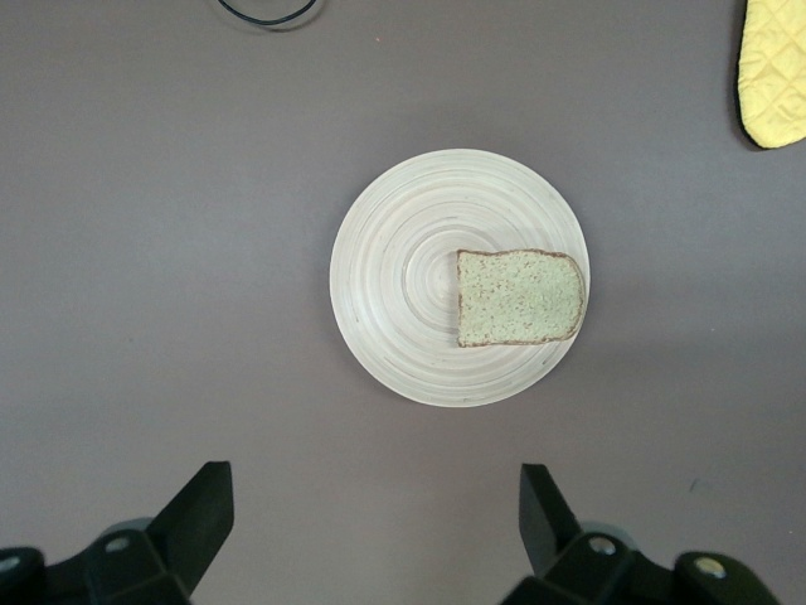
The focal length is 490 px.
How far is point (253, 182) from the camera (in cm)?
60.4
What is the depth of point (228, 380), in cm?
62.9
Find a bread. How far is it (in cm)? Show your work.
Pixel: (522, 296)
Edge pixels: (459, 298), (585, 296)
Apparent size = √((585 − 459)² + (298 − 296)²) = 126 px
Physical size ≈ 14.3 cm
Distance = focal length × physical size ÷ apparent size = 490 × 14.3 ÷ 126 = 55.6 cm
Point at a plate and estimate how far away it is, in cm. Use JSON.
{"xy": [448, 201], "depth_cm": 57.9}
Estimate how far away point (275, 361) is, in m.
0.626
